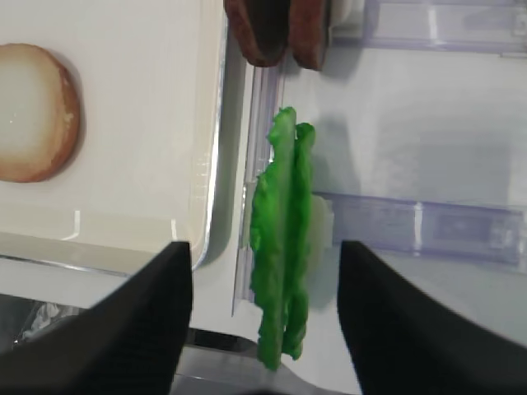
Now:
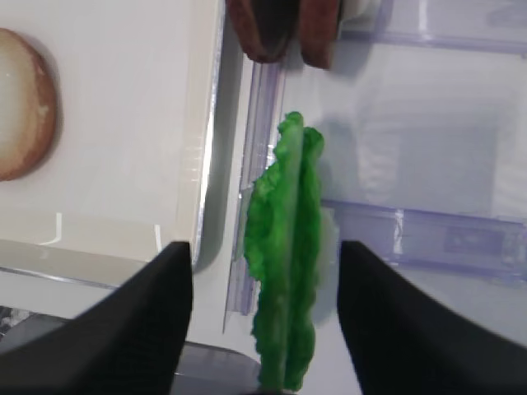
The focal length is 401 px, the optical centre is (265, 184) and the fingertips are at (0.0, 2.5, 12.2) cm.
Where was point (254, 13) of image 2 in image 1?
[250, 21]
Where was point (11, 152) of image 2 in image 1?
[40, 155]
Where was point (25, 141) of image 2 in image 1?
[53, 145]
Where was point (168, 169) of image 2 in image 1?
[180, 167]
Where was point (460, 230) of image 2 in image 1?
[450, 218]
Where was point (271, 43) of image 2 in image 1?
[269, 49]
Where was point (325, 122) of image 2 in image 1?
[322, 121]
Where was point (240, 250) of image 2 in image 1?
[246, 240]
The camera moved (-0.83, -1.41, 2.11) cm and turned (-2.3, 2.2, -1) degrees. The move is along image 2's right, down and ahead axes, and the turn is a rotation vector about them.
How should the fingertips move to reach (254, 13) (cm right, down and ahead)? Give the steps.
In image 1: (250, 21)
Lens distortion: small
With the camera's turn undone = (250, 21) rotated by (2.3, -2.2, 1) degrees = (237, 1)
Parallax in x = 237 - 254 = -17 px
Pixels from centre = 237 - 265 = -28 px
Depth = (focal length * move right - pixels from centre * move ahead) / parallax = (401 * (-0.83) - (-28) * 2.11) / (-17) = (-332.83 - (-59.08)) / (-17) = -273.75 / (-17) = 16.1 cm
Right of the camera = (x - centre x) * depth / focal length = (254 - 265) * 16.1 / 401 = -0.4 cm
Down from the camera = (y - centre y) * depth / focal length = (13 - 184) * 16.1 / 401 = -6.9 cm
From the fingertips = (right, down, depth) - fingertips = (-0.4, -6.9, 16.1) - (0.0, 2.5, 12.2) = (-0.4, -9.4, 3.9) cm
Is that point where the fingertips would close? no
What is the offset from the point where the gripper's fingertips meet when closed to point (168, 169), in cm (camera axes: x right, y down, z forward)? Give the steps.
In image 1: (180, 167)
Lens distortion: small
With the camera's turn undone = (180, 167) rotated by (2.3, -2.2, 1) degrees = (164, 149)
Parallax in y = 149 - 169 = -20 px
Pixels from centre = 149 - 184 = -35 px
Depth = (focal length * move down - pixels from centre * move ahead) / parallax = (401 * (-1.41) - (-35) * 2.11) / (-20) = (-565.41 - (-73.85)) / (-20) = -491.56 / (-20) = 24.6 cm
Right of the camera = (x - centre x) * depth / focal length = (168 - 265) * 24.6 / 401 = -6.0 cm
Down from the camera = (y - centre y) * depth / focal length = (169 - 184) * 24.6 / 401 = -0.9 cm
From the fingertips = (right, down, depth) - fingertips = (-6.0, -0.9, 24.6) - (0.0, 2.5, 12.2) = (-6.0, -3.4, 12.4) cm
Is that point where the fingertips would close? no
